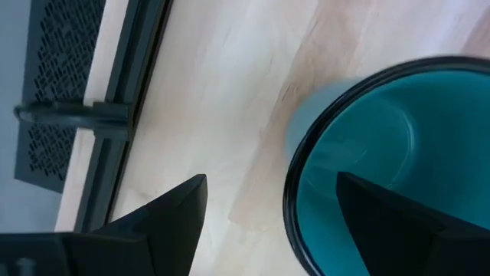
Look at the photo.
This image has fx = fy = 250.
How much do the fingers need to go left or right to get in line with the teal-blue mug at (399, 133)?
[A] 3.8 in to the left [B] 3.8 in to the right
[B] 3.8 in to the right
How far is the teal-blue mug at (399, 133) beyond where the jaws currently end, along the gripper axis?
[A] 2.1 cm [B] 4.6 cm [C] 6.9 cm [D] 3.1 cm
[C] 6.9 cm
